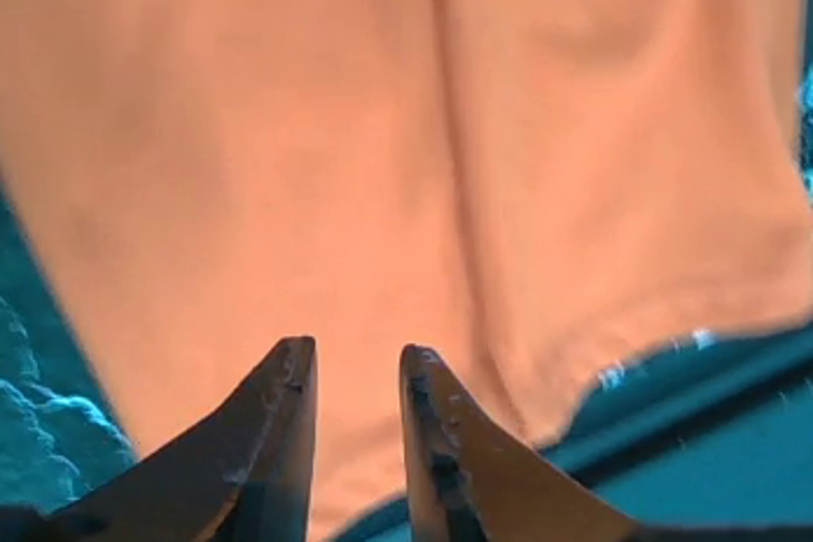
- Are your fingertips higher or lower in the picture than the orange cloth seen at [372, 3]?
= lower
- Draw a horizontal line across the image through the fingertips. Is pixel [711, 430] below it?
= yes
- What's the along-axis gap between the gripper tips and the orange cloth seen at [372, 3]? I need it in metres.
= 0.087
